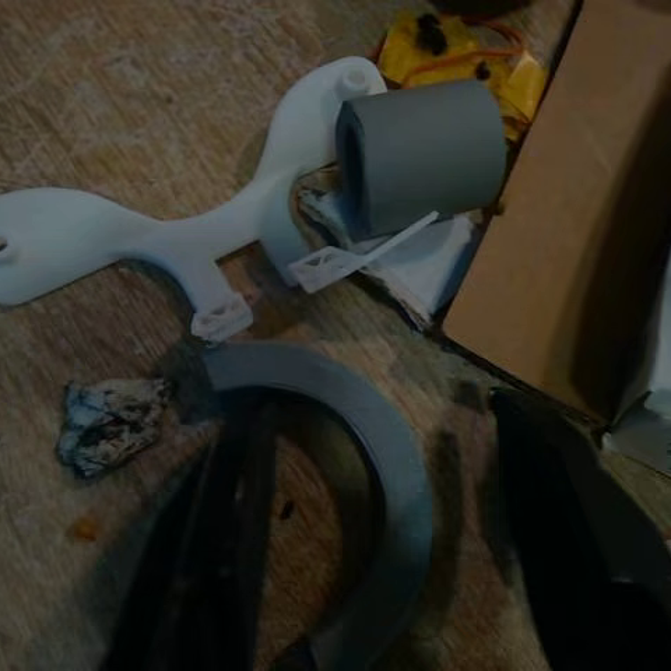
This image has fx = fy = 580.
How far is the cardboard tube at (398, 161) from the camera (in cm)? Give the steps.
Physical size ≈ 3.4 cm
Edges: (342, 171), (503, 144)
Apparent size = √((503 - 342)² + (171 - 144)²) = 163 px
Distance from the camera = focal length × physical size / apparent size = 580 × 3.4 / 163 = 12.1 cm
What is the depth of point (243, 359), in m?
0.112
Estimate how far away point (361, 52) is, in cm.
14.8
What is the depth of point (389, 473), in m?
0.109
